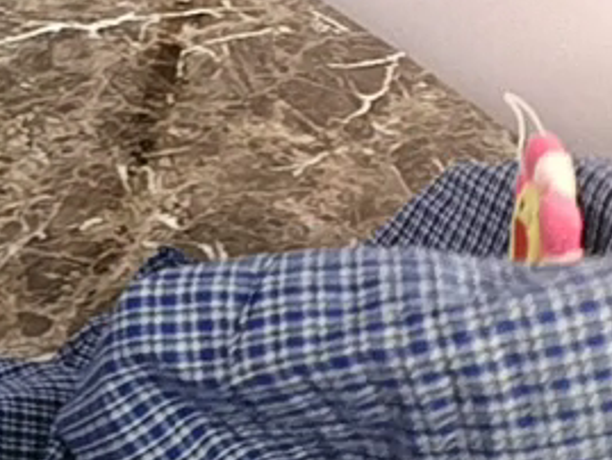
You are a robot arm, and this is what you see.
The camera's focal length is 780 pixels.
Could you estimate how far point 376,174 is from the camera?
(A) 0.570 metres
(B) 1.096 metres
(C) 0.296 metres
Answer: A
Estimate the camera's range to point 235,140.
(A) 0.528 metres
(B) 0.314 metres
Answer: A
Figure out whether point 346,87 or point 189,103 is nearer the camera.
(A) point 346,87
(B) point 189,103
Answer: B
